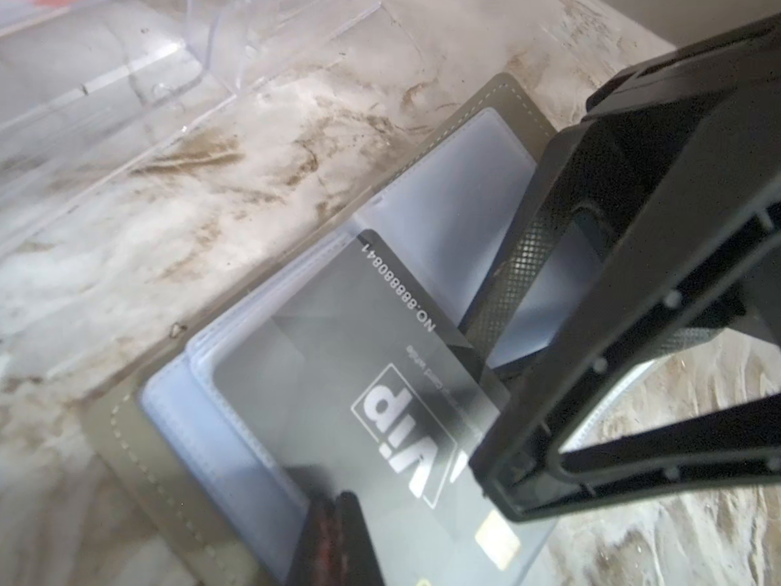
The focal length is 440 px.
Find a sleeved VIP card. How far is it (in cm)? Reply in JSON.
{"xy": [356, 384], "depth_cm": 10.4}
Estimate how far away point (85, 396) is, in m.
0.092
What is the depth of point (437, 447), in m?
0.105
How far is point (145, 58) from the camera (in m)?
0.128
